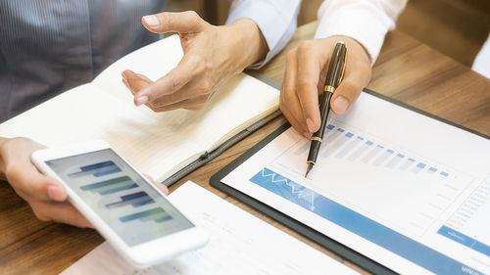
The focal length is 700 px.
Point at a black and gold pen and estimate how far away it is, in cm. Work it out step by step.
Position in the image: (326, 98)
Endpoints: (306, 176), (342, 41)
Size in the image = √((342 − 306)² + (176 − 41)²) = 140 px
True size ≈ 13.0 cm
Distance from the camera = focal length × true size / size in the image = 700 × 13.0 / 140 = 65.0 cm
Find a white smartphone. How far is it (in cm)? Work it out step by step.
Position in the image: (120, 202)
Endpoints: (45, 149), (186, 251)
Size in the image = √((186 − 45)² + (251 − 149)²) = 174 px
True size ≈ 12.5 cm
Distance from the camera = focal length × true size / size in the image = 700 × 12.5 / 174 = 50.3 cm
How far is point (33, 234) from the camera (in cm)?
53.2
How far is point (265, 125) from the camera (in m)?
0.652
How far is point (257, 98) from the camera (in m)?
0.675
